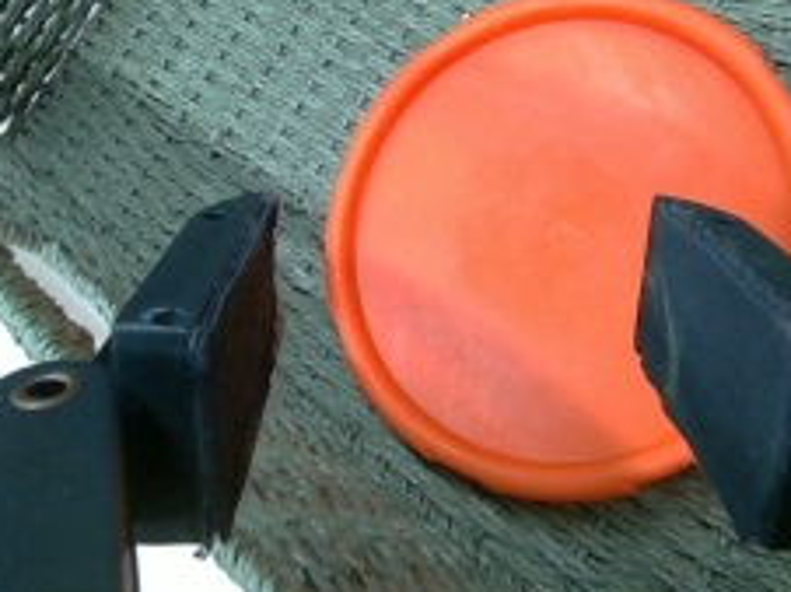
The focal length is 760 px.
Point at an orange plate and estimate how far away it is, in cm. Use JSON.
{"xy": [554, 229], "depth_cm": 22.7}
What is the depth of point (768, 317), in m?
0.075
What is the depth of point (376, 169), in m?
0.257
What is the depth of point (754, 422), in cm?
7.6
